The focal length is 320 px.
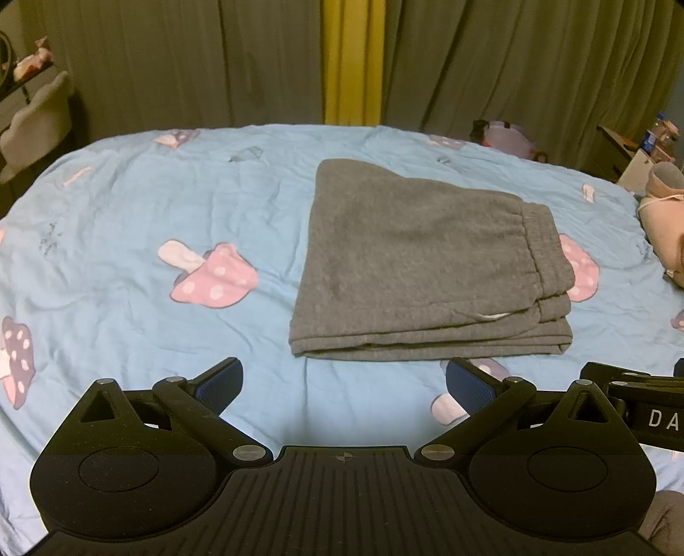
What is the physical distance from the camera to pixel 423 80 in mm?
1080

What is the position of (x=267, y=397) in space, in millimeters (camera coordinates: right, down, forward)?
(-78, 112, 304)

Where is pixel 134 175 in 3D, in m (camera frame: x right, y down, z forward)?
(-0.427, -0.225, 0.512)

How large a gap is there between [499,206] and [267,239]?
1.044 feet

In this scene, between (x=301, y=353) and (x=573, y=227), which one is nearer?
(x=301, y=353)

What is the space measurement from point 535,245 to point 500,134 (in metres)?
1.081

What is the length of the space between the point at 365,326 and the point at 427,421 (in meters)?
0.117

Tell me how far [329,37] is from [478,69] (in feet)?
1.997

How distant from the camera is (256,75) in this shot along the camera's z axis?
109.1cm

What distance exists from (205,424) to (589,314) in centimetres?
49.7

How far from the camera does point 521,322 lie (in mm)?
319

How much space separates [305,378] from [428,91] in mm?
1269

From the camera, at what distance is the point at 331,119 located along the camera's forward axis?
1.220 meters

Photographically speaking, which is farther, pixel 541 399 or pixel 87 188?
pixel 87 188

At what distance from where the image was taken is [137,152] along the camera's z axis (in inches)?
22.10

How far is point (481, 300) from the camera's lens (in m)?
0.314

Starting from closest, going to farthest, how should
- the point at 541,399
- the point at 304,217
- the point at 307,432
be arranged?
the point at 541,399 < the point at 307,432 < the point at 304,217

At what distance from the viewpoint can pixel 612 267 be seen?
418mm

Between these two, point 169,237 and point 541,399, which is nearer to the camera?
point 541,399

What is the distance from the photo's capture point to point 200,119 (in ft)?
4.156

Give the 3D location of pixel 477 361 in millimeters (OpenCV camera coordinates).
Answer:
(148, 83, 327)

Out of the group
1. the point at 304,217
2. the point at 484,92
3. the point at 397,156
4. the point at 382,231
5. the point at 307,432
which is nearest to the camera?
the point at 307,432

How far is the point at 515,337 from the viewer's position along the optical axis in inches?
12.68
